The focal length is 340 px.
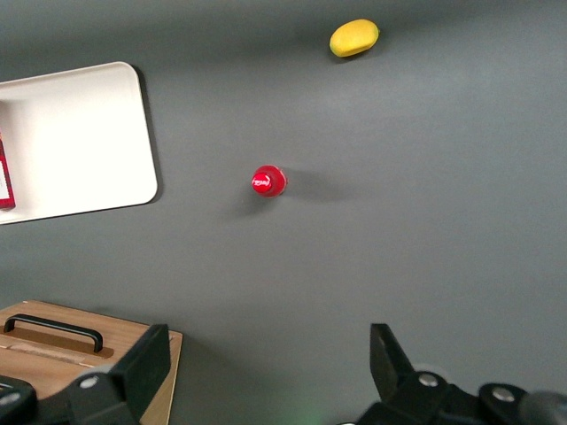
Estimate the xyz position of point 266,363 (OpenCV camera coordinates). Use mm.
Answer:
(-41, 294, 663)

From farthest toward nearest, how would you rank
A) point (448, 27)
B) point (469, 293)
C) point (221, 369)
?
point (221, 369) → point (469, 293) → point (448, 27)

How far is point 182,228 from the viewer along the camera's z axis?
646 millimetres

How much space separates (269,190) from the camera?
0.52 meters

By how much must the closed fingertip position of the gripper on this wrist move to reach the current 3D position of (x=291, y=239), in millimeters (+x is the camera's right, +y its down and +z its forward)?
(18, -4, 482)

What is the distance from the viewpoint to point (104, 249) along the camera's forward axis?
2.160 ft

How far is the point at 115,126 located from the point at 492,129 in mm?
682

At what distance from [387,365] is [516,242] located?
63.7cm

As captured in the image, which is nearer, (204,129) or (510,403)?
(510,403)

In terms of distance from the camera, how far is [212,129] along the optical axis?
625 mm

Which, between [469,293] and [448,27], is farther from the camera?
[469,293]

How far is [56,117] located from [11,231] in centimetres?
24.4

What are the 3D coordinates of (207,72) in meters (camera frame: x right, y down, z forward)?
(-0.144, -0.255, 0.615)

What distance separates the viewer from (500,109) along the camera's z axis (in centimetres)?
59.2

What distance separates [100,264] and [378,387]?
2.201 ft

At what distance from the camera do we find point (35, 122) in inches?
25.22

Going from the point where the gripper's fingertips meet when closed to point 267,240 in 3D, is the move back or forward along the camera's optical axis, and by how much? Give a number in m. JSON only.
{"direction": "forward", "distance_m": 0.484}

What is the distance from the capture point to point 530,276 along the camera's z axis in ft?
2.03

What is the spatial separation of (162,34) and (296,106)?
27.5 centimetres

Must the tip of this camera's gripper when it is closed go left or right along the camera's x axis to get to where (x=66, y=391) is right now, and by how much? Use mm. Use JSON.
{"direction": "left", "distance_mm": 53}

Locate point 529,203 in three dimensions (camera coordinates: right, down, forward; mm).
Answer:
(433, -18, 605)

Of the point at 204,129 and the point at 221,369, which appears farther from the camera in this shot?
the point at 221,369

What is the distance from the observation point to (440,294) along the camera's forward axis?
24.81 inches

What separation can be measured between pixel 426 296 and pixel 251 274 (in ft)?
1.08

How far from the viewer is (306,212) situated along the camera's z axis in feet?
2.07

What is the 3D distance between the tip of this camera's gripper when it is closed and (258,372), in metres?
0.57

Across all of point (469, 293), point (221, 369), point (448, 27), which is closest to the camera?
point (448, 27)
